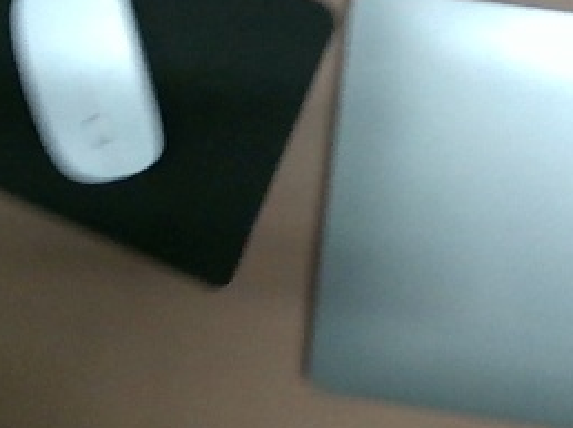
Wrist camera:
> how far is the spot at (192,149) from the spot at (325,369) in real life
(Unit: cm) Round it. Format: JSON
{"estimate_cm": 13}
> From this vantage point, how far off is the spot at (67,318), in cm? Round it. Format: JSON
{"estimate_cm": 48}
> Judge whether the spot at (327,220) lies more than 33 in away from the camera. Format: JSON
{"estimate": false}
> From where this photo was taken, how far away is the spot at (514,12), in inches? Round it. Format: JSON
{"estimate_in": 16}
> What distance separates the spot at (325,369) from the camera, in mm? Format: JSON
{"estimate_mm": 459}
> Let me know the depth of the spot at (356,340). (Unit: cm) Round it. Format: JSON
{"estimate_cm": 45}
